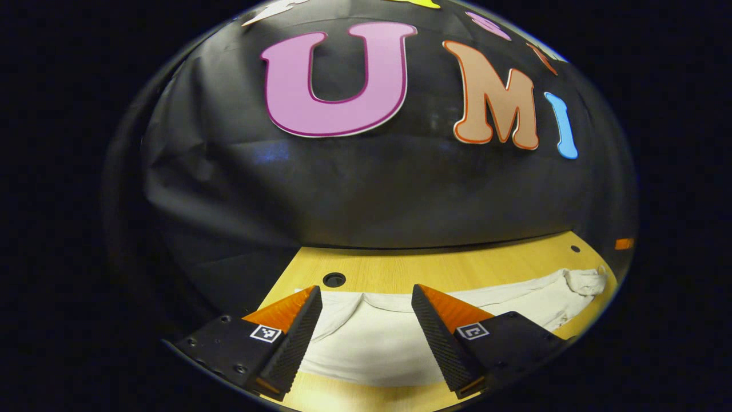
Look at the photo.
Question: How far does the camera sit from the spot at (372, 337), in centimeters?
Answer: 18.4 cm

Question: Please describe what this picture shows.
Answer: A two-fingered gripper with black and orange fingers is positioned over a white cloth on a light wooden table, in front of a black backdrop bearing colourful letters.

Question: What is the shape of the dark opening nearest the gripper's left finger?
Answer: Round

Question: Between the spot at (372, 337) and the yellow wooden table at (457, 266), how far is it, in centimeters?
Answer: 21.7 cm

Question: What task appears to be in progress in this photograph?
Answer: Handling a piece of white fabric

